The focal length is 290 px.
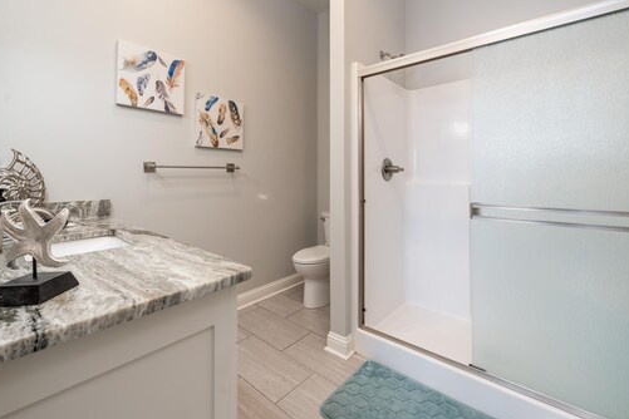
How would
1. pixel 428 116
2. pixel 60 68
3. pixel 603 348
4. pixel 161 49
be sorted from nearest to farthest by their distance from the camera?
pixel 603 348 → pixel 60 68 → pixel 161 49 → pixel 428 116

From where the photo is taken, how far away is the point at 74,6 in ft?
4.66

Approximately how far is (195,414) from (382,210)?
145cm

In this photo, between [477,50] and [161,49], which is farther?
[161,49]

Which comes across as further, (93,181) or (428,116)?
(428,116)

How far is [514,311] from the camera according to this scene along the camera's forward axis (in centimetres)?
127

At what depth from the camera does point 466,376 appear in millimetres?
1340

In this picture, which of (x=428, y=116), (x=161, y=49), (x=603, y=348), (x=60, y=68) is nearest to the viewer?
(x=603, y=348)

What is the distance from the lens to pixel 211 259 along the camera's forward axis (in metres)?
0.83

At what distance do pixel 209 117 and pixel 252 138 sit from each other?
0.40m

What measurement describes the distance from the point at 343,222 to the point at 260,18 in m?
1.85

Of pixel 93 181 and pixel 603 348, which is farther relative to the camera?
pixel 93 181

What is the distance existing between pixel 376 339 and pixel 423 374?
0.93 feet

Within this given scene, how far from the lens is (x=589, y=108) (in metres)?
1.04

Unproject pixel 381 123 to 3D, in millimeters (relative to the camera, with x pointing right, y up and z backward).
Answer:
(439, 565, -1803)

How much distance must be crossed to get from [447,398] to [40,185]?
6.98 ft

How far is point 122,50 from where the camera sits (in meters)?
1.56

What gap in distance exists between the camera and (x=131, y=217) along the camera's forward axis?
1.72 metres

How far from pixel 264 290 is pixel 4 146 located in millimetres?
1766

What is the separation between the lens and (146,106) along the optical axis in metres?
1.69

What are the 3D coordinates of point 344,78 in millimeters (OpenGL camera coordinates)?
(179, 757, -1578)

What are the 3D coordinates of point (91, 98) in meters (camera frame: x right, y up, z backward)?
(-1.17, 0.59, -1.51)

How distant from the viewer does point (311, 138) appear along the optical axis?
2790mm
